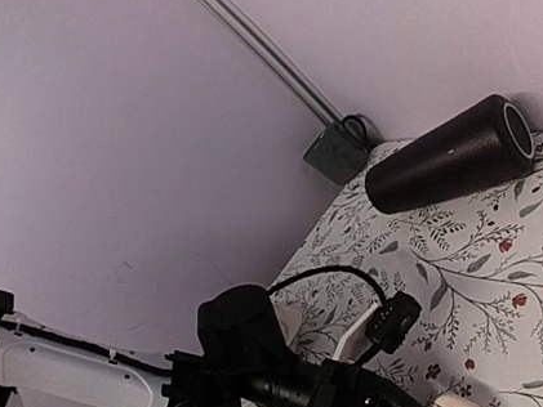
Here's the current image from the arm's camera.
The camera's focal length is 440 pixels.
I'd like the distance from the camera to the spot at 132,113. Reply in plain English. The distance from the camera to the spot at 132,113 is 70.0 centimeters.
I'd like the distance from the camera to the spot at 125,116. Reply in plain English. The distance from the camera to the spot at 125,116 is 69.6 centimeters.
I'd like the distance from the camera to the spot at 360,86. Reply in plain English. The distance from the camera to the spot at 360,86 is 69.4 centimeters.
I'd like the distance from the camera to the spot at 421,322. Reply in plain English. The distance from the camera to the spot at 421,322 is 42.5 centimeters.
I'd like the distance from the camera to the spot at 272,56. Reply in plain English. The distance from the camera to the spot at 272,56 is 76.4 centimeters.
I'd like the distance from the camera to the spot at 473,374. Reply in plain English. The distance from the camera to the spot at 473,374 is 33.4 centimeters.
